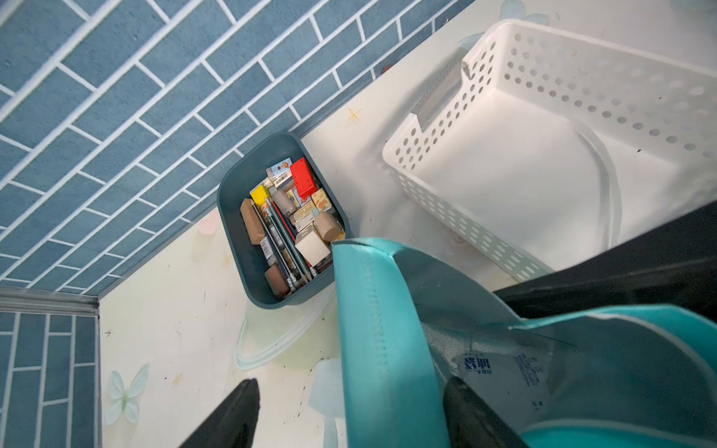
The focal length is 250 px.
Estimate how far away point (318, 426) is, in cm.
31.5
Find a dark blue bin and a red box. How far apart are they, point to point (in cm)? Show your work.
Dark blue bin: pixel (282, 145), depth ~ 41.6 cm
Red box: pixel (302, 174), depth ~ 39.9 cm
Difference across the image ~ 6.2 cm
Depth difference = 41.6 - 39.9 = 1.7 cm
Straight-line distance = sqrt(difference across the image**2 + depth difference**2) = sqrt(6.2**2 + 1.7**2) = 6.4 cm
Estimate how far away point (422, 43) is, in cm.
43.9
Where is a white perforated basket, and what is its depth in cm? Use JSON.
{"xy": [491, 154], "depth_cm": 33.6}
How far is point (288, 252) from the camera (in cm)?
37.9
